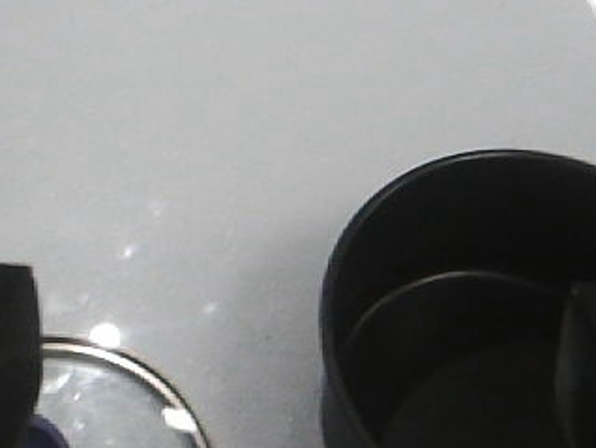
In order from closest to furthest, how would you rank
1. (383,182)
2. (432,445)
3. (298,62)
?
(432,445), (383,182), (298,62)

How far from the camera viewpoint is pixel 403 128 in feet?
1.696

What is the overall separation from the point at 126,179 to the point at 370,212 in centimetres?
16.7

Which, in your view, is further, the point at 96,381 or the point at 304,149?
the point at 304,149

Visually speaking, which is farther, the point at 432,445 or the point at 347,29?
the point at 347,29

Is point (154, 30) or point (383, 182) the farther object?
point (154, 30)

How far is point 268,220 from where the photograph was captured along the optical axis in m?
0.477

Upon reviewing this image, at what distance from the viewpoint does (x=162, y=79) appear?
20.84 inches

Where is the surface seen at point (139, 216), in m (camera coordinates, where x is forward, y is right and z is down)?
(0.476, -0.081, -0.004)

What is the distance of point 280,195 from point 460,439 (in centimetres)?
15.3

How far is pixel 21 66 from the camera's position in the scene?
0.530 m

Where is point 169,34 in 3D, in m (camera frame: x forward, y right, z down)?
(0.550, -0.078, -0.115)

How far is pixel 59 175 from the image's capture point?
1.600 ft

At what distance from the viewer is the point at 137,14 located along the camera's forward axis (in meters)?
0.559

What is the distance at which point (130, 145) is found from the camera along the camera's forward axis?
0.501 metres

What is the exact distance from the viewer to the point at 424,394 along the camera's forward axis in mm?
424

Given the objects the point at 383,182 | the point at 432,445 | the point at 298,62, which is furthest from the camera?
the point at 298,62

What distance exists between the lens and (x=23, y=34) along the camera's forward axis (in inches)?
21.42

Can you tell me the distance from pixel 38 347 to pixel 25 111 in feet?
1.395

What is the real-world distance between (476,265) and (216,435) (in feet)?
0.489

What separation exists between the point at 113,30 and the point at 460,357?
11.12 inches

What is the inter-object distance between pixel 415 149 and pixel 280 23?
0.124m

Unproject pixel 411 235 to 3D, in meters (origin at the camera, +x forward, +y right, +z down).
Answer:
(0.418, 0.051, 0.005)
